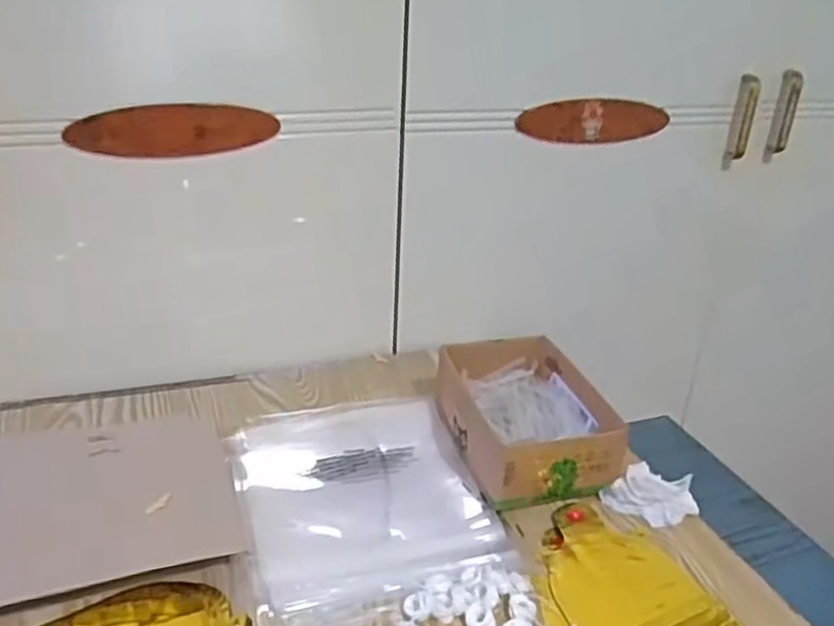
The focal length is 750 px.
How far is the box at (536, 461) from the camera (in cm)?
72.3
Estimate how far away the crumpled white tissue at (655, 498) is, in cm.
66.7
